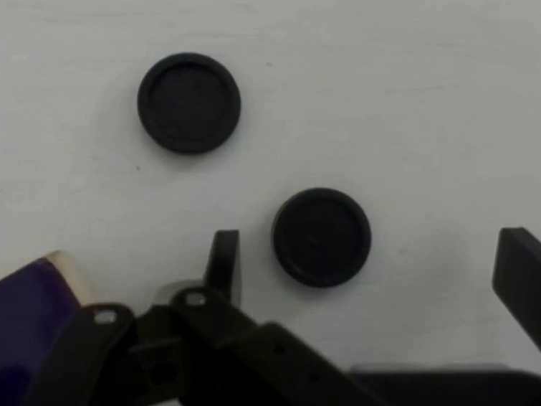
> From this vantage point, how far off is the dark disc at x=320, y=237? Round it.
about 16 centimeters
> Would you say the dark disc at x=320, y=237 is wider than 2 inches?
nope
